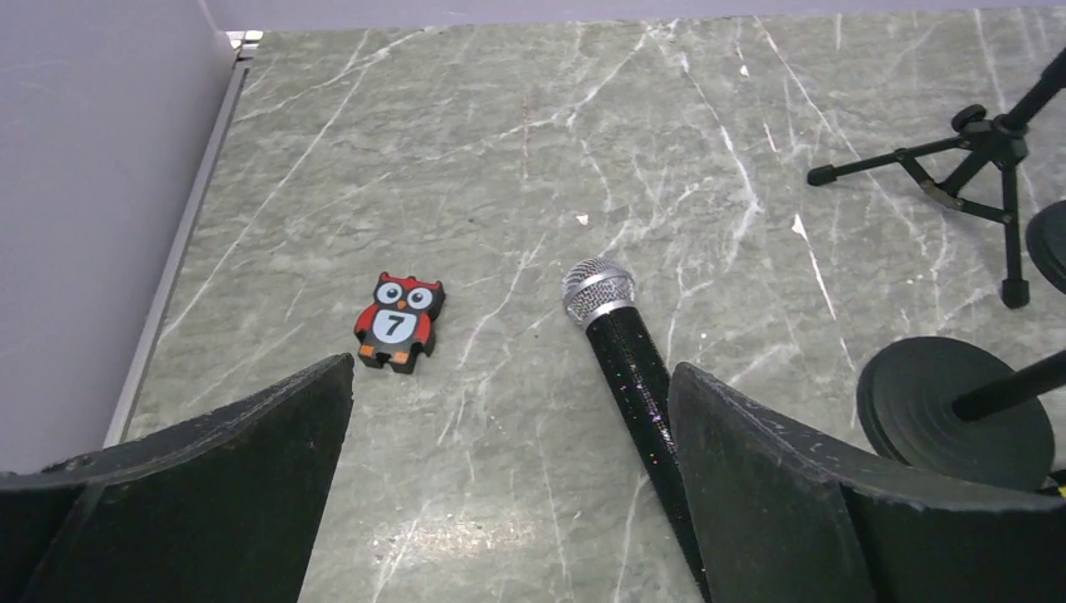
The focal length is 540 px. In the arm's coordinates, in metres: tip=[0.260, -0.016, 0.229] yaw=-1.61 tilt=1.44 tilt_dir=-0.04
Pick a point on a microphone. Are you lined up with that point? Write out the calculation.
Microphone: pixel (597, 283)
Where the gripper would land if it went straight down: (522, 517)
Gap right in the image: about 0.049 m
Gap up in the image: about 0.140 m
Image right, in the arm's axes = (cos(yaw), sin(yaw)) = (cos(-1.61), sin(-1.61)) = (-0.039, -0.999)
Image up, in the arm's axes = (-sin(yaw), cos(yaw)) = (0.999, -0.039)
Move = gap right * image right + gap up * image up = 0.049 * (-0.039, -0.999) + 0.140 * (0.999, -0.039) = (0.138, -0.054) m
New position = tip + move = (0.260, -0.016) + (0.138, -0.054) = (0.398, -0.070) m
Distance to move = sqrt(0.138^2 + (-0.054)^2) = 0.148 m
Lined up (within 0.02 m)? 0.148 >= 0.02, so no
